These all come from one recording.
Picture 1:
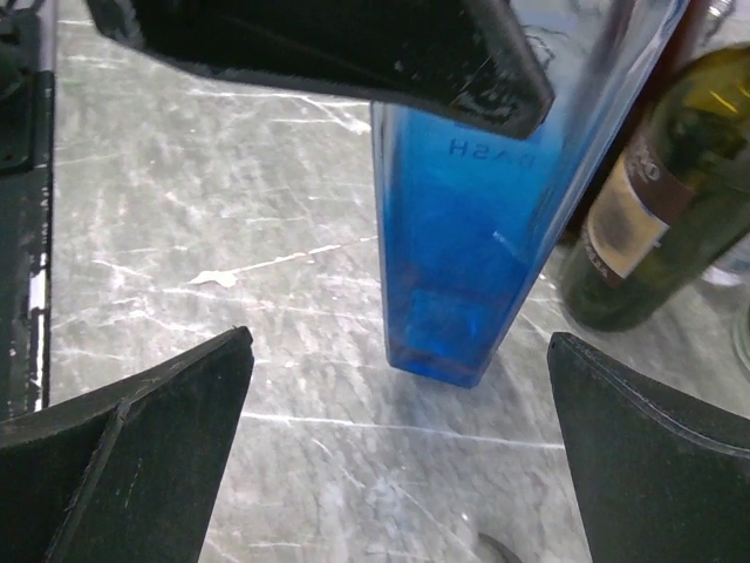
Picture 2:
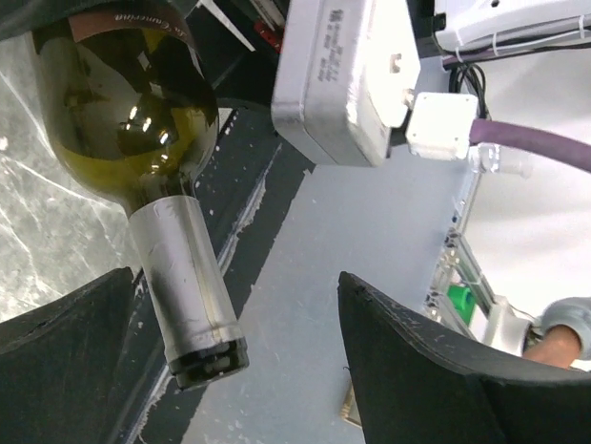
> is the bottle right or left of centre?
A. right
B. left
B
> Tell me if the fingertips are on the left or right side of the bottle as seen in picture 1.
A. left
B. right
A
